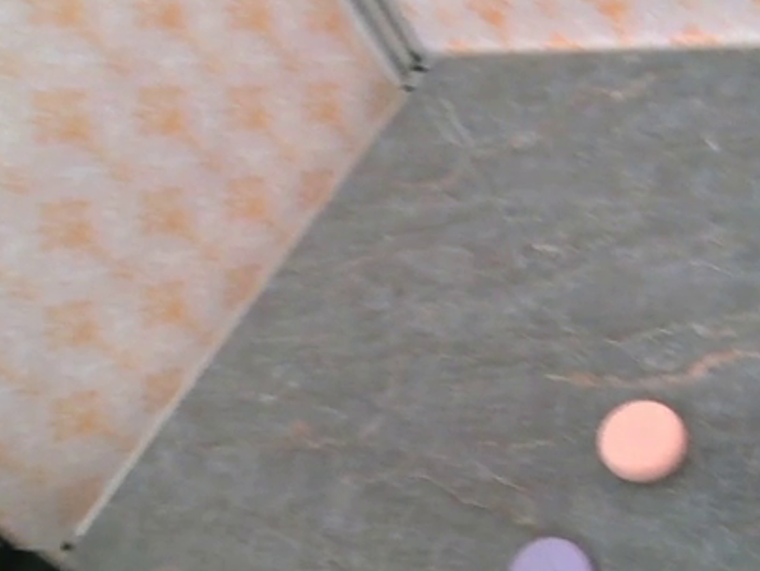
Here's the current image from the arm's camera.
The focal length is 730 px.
- For a 2 cm opening, is the pink round case narrow enough?
= nope
- Could you estimate how far the pink round case is from the camera in cm? Digits only.
= 41.7
